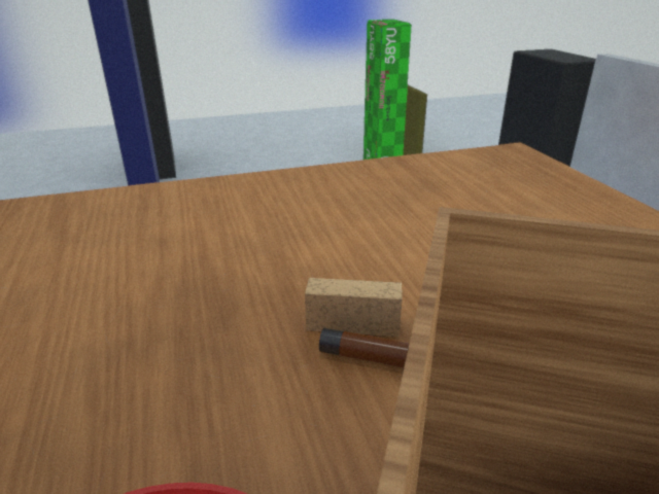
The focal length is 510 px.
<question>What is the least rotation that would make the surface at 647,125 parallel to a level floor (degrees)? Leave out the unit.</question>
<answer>90</answer>
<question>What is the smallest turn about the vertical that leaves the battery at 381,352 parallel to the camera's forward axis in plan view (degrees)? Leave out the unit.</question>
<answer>74</answer>
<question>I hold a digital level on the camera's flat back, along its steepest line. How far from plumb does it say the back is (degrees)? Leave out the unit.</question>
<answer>29</answer>
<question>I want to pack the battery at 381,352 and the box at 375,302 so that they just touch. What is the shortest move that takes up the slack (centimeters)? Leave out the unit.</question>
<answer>1.1</answer>
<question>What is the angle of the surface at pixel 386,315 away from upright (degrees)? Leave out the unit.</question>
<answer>0</answer>
